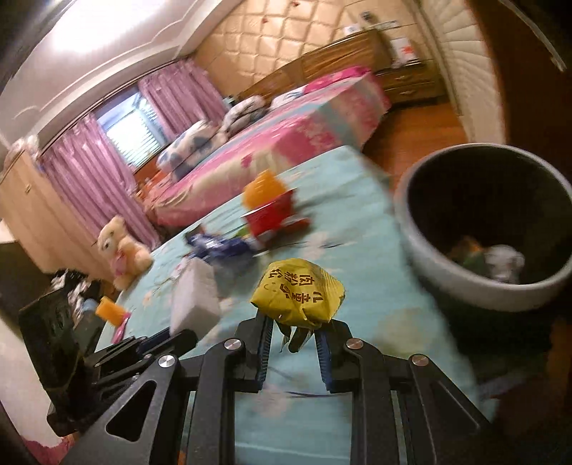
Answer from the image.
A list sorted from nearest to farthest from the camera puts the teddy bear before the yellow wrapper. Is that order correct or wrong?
wrong
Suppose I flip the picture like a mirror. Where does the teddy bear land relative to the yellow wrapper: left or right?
right
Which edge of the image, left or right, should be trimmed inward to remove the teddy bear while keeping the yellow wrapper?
left
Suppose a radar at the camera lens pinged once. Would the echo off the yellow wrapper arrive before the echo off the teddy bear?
yes
